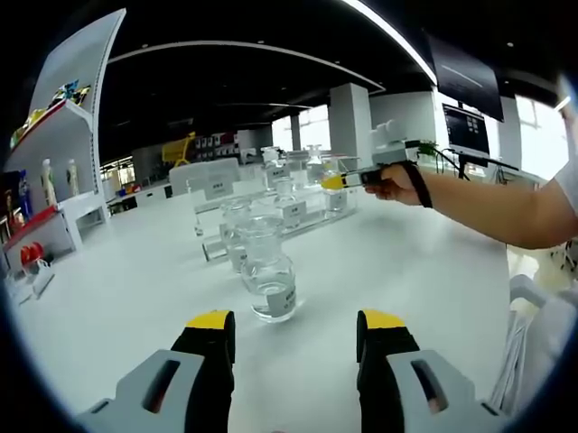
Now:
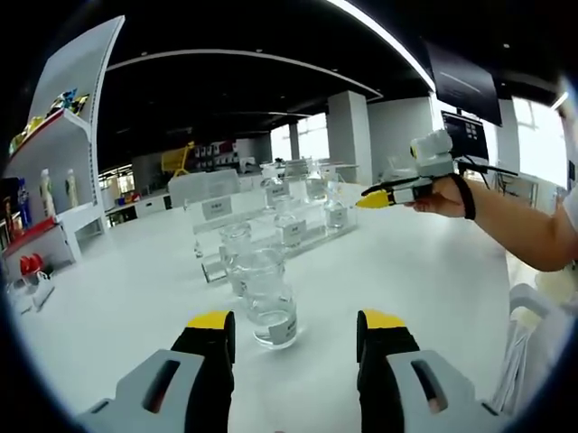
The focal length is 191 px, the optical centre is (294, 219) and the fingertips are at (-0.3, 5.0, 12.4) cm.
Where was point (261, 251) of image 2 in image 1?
[261, 218]
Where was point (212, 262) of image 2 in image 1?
[213, 242]
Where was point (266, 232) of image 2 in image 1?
[266, 211]
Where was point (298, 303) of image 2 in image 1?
[297, 275]
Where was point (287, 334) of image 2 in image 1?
[286, 305]
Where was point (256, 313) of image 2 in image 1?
[255, 285]
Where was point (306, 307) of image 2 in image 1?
[305, 283]
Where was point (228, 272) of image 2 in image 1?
[229, 250]
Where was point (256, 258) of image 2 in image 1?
[255, 223]
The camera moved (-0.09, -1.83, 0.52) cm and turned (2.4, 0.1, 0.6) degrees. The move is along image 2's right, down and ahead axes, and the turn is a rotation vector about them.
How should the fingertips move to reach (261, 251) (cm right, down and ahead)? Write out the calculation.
Same point in image 1: (261, 218)
Lens distortion: small
Corrected for the turn = (261, 218) rotated by (-2.4, -0.1, -0.6) degrees = (261, 226)
Disparity in y = 226 - 251 = -25 px
Pixels from centre = 226 - 219 = 7 px
Depth = (focal length * move down - pixels from centre * move ahead) / disparity = (191 * (-1.83) - 7 * 0.52) / (-25) = (-349.53 - 3.64) / (-25) = -353.17 / (-25) = 14.1 cm
Right of the camera = (x - centre x) * depth / focal length = (261 - 294) * 14.1 / 191 = -2.4 cm
Down from the camera = (y - centre y) * depth / focal length = (251 - 219) * 14.1 / 191 = 2.4 cm
Offset = (right, down, depth) - fingertips = (-2.4, 2.4, 14.1) - (-0.3, 5.0, 12.4) = (-2.1, -2.6, 1.7) cm
Between the fingers? no
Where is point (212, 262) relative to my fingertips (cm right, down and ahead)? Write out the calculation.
Same point in image 1: (213, 242)
Lens distortion: too large to triangulate
Depth ~ 28.0 cm
Right of the camera ~ -13.1 cm
Down from the camera ~ 6.8 cm
Offset = (right, down, depth) - fingertips = (-13.1, 6.8, 28.0) - (-0.3, 5.0, 12.4) = (-12.8, 1.8, 15.6) cm
Between the fingers? no
